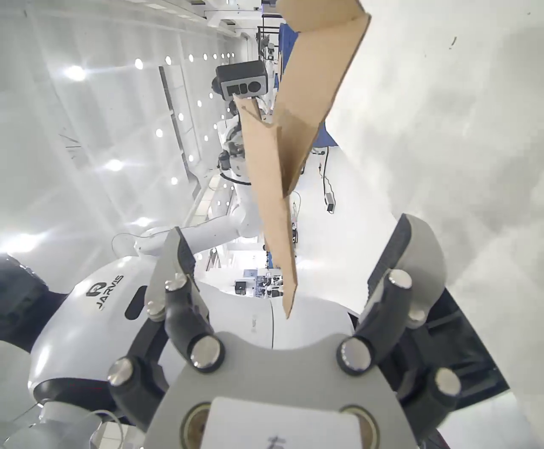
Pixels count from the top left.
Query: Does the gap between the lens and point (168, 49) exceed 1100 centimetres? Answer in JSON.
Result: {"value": false}
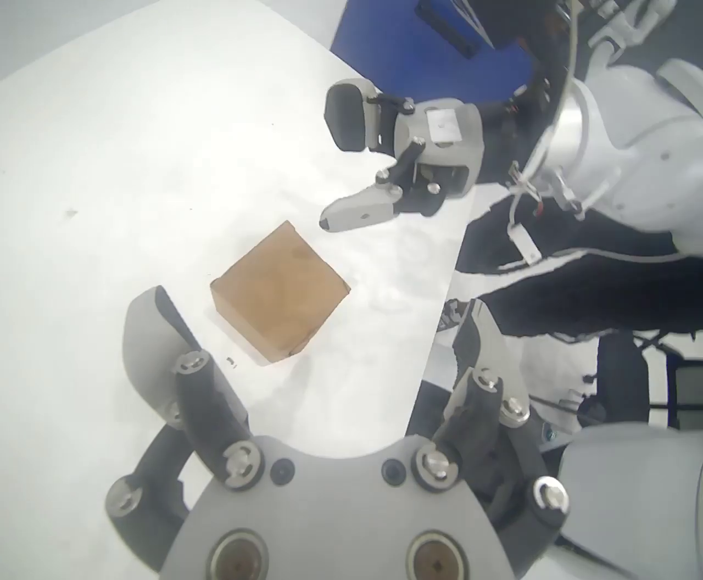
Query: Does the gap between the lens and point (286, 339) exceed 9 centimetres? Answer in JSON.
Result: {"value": true}
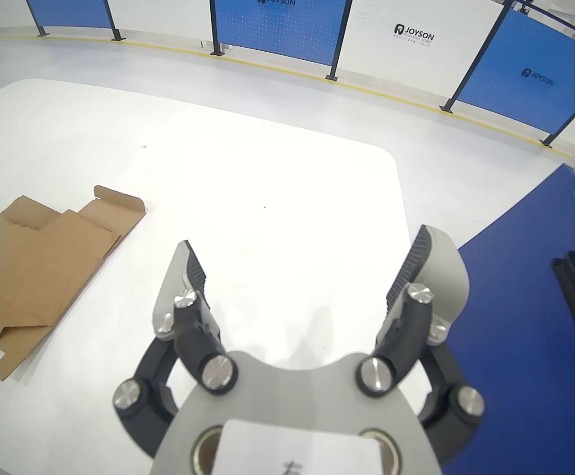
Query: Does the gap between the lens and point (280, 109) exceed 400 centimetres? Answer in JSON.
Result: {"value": false}
